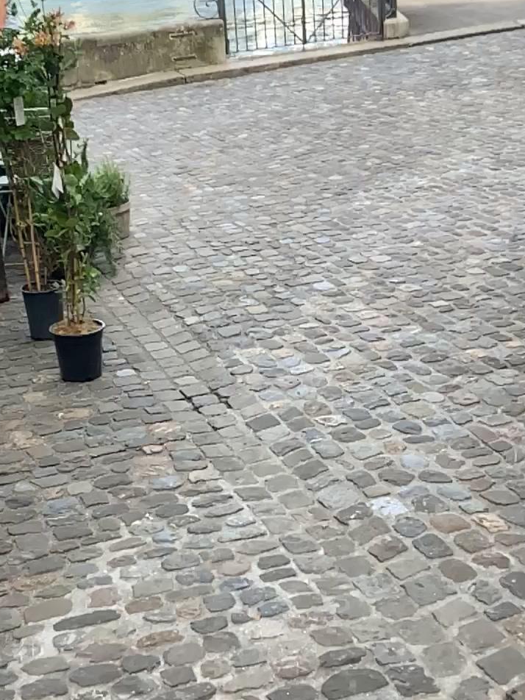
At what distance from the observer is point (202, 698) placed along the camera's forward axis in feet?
8.11

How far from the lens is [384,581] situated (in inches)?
113

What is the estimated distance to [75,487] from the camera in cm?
351

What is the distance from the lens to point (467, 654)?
2571 millimetres

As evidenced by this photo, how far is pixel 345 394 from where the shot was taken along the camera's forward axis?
4.04m

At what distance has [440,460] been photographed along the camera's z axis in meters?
3.50

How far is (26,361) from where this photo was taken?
15.1 ft

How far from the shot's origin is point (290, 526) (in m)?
3.18

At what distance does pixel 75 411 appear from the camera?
408 cm
